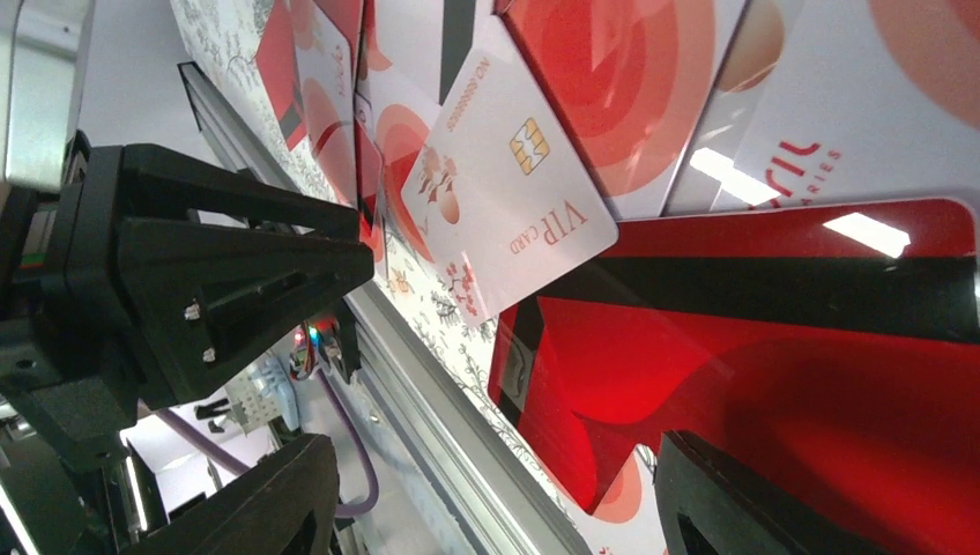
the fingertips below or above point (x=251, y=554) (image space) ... above
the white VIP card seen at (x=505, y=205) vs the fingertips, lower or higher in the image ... higher
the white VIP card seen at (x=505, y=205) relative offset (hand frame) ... right by 0.0 inches, up by 1.4 inches and forward by 1.9 inches
